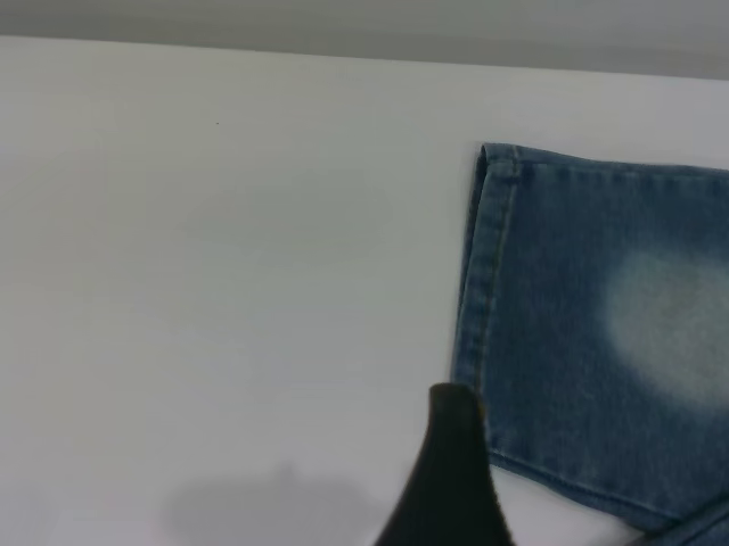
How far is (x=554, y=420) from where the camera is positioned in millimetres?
378

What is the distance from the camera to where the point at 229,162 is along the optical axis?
42.2 centimetres

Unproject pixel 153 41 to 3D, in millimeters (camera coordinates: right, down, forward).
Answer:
(-147, -162, 474)

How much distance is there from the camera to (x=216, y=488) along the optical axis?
346 millimetres

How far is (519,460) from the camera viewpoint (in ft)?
1.212

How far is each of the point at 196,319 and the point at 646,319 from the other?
0.257m

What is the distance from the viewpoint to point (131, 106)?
42.8 centimetres

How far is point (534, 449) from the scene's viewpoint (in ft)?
1.219

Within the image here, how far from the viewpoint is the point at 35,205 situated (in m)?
0.390

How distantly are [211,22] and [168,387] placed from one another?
0.847 ft

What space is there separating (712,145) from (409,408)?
0.935ft

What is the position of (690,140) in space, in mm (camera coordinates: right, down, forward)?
(216, -96, 478)

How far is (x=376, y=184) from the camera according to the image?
431mm

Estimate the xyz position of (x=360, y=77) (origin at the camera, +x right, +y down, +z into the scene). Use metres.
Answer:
(-0.008, -0.135, 0.462)

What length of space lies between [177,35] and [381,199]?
18.7 centimetres

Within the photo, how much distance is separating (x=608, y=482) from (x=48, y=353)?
298mm

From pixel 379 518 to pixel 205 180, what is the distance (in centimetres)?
21.6

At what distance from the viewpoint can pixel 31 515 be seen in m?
0.329
